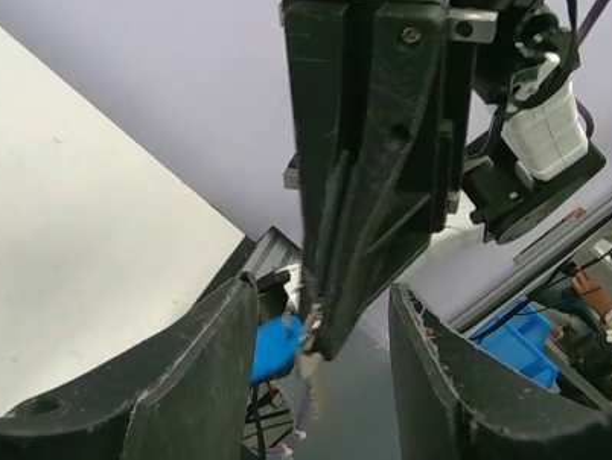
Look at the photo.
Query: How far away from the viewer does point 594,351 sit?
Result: Its depth is about 138.5cm.
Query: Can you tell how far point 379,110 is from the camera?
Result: Somewhere near 20.5cm.
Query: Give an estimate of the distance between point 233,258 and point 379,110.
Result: Estimated: 61.6cm.
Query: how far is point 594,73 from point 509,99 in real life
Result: 44.3cm or so.
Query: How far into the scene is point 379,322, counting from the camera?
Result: About 89.9cm.
